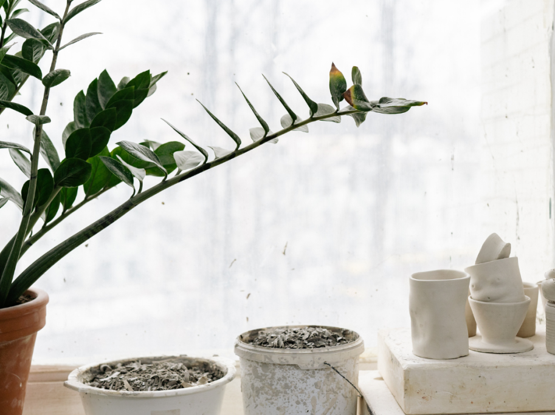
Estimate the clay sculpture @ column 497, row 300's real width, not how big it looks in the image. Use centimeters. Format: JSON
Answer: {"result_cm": 8}
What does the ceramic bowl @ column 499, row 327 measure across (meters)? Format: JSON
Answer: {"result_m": 0.10}
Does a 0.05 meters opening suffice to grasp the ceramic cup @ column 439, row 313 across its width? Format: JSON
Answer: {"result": false}
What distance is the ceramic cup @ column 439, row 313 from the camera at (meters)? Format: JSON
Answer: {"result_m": 0.95}
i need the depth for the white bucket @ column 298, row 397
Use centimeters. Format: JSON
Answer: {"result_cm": 98}
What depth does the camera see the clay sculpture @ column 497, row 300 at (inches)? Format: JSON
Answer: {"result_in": 39}
